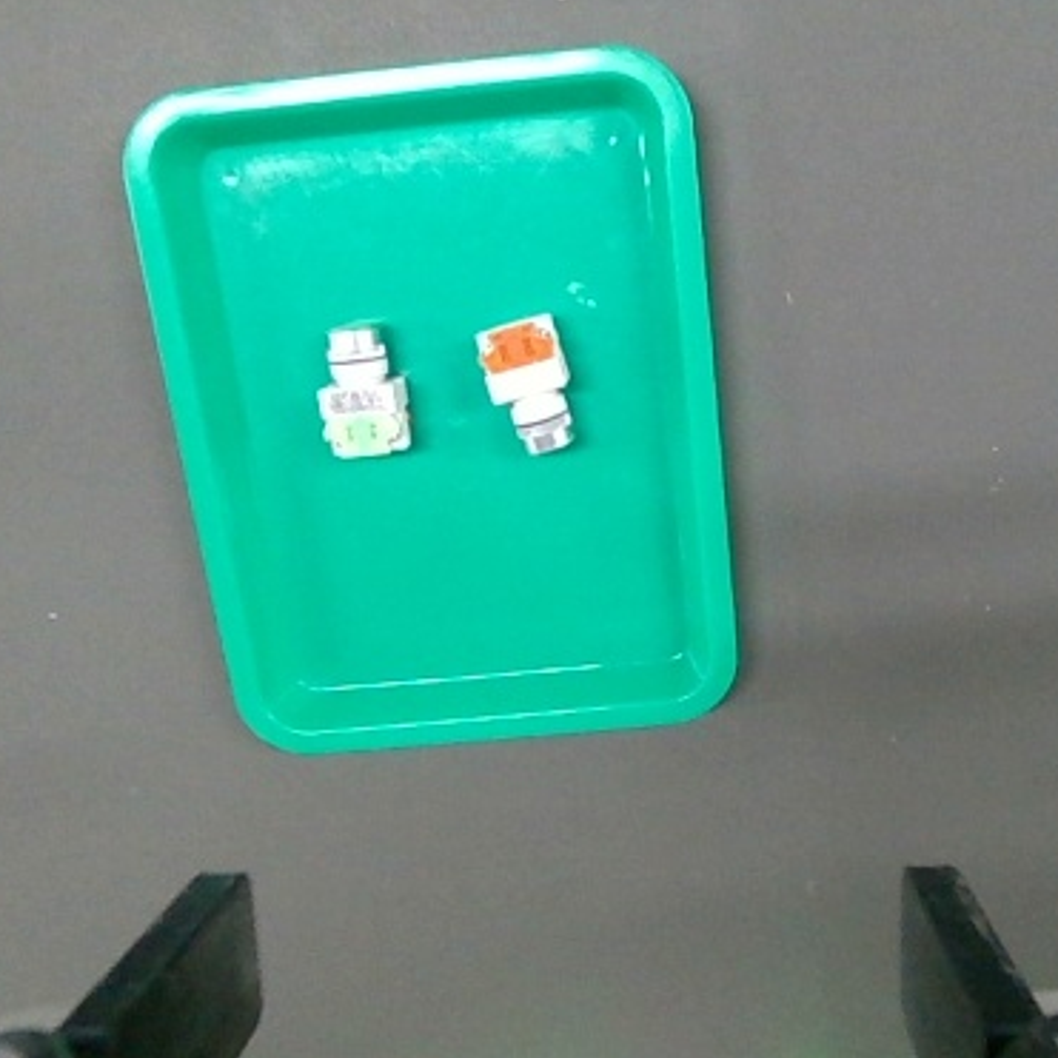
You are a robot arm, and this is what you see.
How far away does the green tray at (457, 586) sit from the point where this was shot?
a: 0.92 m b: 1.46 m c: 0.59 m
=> c
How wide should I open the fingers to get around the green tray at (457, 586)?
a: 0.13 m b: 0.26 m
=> b
